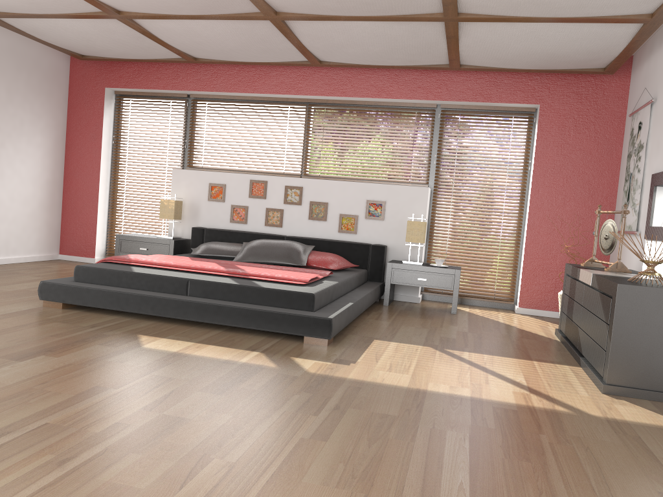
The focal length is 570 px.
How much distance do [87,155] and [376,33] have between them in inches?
159

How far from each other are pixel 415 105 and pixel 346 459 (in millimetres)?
4783

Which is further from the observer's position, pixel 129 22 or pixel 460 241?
pixel 460 241

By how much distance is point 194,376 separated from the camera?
2807 millimetres

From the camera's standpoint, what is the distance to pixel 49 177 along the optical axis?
6.75 metres

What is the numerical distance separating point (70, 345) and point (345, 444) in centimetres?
184

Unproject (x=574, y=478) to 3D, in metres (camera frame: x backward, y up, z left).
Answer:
(-2.02, -0.81, -0.85)

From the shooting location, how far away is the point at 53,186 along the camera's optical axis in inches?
269

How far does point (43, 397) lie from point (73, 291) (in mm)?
1857

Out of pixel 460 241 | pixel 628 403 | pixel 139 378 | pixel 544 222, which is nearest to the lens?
pixel 139 378

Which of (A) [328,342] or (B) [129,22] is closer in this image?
(A) [328,342]

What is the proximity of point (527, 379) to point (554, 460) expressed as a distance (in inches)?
46.0

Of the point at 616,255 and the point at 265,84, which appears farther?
the point at 265,84

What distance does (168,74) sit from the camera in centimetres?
661

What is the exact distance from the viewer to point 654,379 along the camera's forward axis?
122 inches

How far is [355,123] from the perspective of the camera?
630 centimetres

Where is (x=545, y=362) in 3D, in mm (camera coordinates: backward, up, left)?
(-3753, -747, -1399)

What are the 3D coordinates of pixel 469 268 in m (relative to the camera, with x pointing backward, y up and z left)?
(-6.10, -0.22, -1.46)

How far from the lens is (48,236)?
6.84 meters

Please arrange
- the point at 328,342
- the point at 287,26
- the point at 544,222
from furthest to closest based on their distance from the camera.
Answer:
the point at 544,222
the point at 287,26
the point at 328,342

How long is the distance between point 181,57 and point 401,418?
5.08 m

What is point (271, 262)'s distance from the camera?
17.7ft

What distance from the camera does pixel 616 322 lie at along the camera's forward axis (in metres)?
3.12
